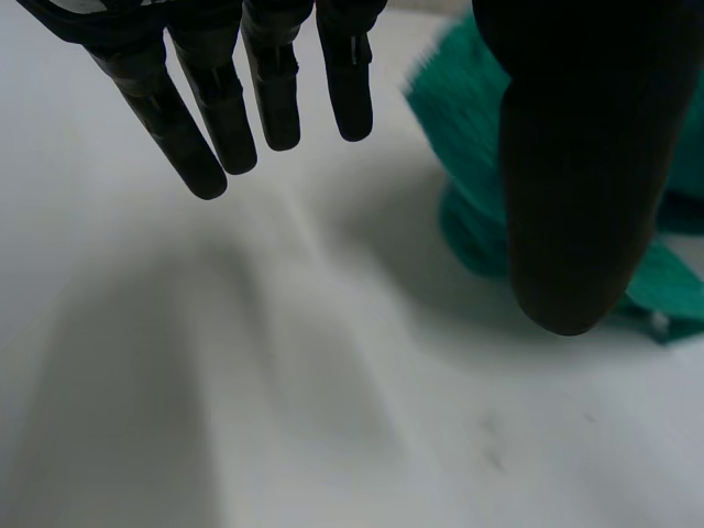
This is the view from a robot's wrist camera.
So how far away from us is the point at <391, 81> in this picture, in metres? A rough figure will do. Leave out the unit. 0.44
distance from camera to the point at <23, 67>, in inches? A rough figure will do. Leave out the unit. 13
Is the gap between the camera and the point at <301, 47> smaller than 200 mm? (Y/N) N.
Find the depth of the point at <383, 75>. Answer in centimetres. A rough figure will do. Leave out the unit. 46
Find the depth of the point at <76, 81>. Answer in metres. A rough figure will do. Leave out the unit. 0.32
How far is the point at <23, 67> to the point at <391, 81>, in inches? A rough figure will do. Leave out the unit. 12
